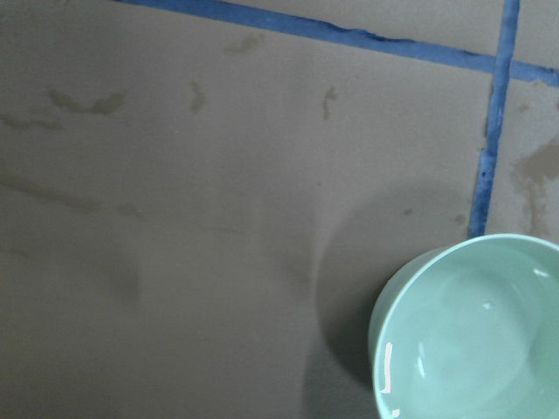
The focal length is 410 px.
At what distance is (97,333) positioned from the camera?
21.0 cm

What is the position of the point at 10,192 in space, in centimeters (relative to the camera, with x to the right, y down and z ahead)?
(-13.5, -1.0, 20.3)

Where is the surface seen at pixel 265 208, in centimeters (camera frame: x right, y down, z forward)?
(-0.8, -0.2, 21.6)

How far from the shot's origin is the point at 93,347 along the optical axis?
0.21 metres

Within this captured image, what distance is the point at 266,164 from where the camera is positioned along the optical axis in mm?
215

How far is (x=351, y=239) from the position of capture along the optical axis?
0.22 metres

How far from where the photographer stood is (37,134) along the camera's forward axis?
204 millimetres

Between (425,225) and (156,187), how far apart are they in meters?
0.15

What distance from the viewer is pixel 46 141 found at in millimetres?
204

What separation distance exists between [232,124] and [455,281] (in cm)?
14.5

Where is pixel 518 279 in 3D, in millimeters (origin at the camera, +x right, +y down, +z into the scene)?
(126, 36, 214)

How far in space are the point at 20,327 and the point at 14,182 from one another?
0.07 m

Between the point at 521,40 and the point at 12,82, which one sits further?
the point at 521,40

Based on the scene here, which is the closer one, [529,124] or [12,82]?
[12,82]

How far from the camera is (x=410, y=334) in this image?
21.7 cm

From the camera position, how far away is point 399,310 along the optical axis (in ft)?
0.70

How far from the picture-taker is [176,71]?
209 millimetres

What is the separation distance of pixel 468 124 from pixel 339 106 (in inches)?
2.90

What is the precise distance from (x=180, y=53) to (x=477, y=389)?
0.24 metres

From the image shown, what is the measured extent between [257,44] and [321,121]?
0.172ft

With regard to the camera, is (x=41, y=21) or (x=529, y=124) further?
(x=529, y=124)
